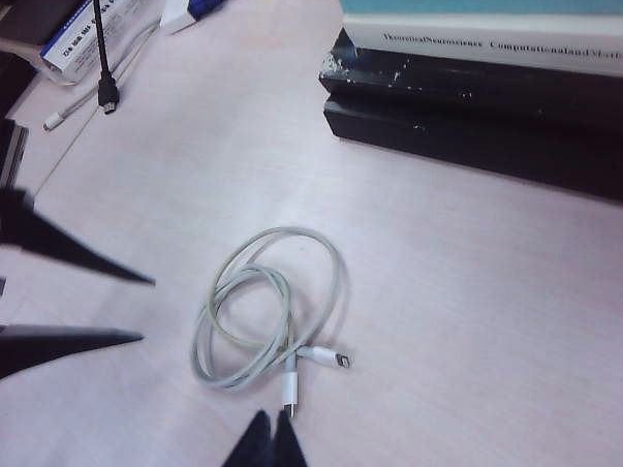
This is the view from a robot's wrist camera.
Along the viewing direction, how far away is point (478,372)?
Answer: 22.1 cm
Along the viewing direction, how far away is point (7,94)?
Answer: 62.1 cm
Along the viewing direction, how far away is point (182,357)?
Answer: 30.8 cm
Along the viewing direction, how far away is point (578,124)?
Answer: 21.4 cm
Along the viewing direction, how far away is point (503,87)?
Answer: 23.1 cm
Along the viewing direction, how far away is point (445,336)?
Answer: 23.6 cm
